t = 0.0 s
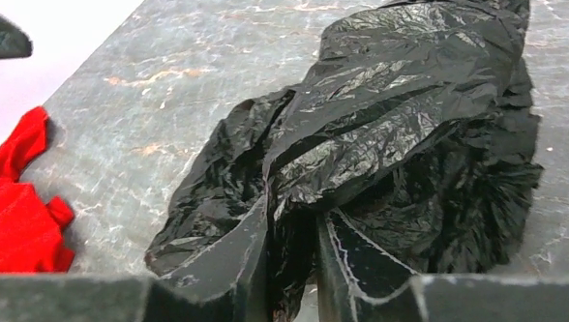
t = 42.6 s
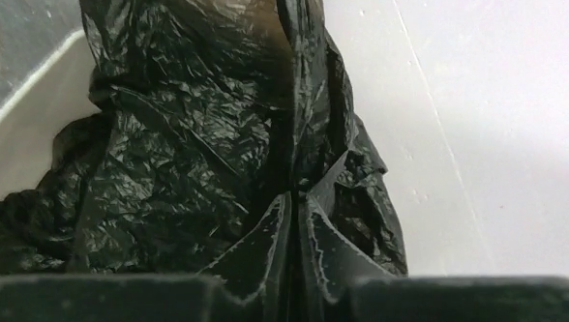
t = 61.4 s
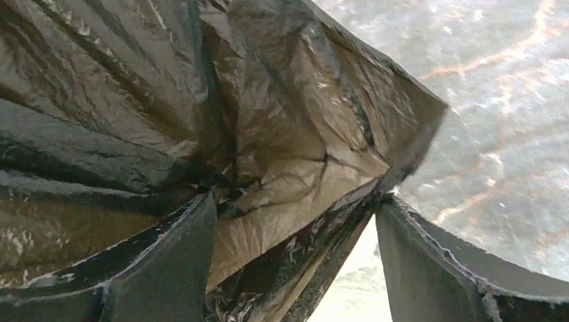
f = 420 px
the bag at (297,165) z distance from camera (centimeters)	14.5
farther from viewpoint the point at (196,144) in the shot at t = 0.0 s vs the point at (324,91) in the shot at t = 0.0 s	point at (196,144) in the shot at t = 0.0 s
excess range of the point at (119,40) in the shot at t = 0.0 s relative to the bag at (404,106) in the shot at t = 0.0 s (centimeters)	47.4
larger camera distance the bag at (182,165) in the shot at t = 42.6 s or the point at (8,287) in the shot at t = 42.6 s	bag at (182,165) in the shot at t = 42.6 s
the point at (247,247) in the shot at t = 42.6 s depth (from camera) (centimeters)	9.6
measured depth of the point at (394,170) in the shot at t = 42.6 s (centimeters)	51.8
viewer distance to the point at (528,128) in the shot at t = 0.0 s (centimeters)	17.6
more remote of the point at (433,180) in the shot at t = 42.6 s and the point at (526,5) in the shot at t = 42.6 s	point at (433,180) in the shot at t = 42.6 s
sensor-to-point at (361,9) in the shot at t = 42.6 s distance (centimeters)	45.9
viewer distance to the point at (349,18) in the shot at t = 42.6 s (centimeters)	47.1
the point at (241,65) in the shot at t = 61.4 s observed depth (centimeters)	13.5
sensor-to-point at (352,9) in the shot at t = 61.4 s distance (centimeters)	34.8
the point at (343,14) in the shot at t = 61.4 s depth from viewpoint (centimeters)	35.4
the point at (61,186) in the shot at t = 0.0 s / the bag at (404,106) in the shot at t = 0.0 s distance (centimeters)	44.3
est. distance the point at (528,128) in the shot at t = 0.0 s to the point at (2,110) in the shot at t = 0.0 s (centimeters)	70.2
